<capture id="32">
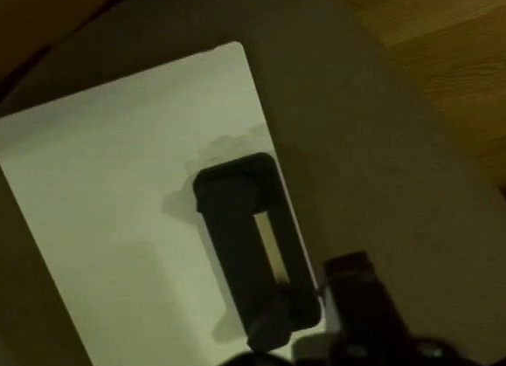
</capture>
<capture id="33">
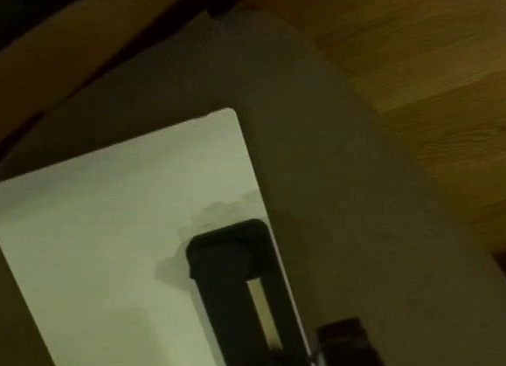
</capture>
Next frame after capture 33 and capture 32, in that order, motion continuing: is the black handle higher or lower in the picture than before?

Higher.

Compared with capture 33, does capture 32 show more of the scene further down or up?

Down.

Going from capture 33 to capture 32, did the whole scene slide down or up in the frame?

Up.

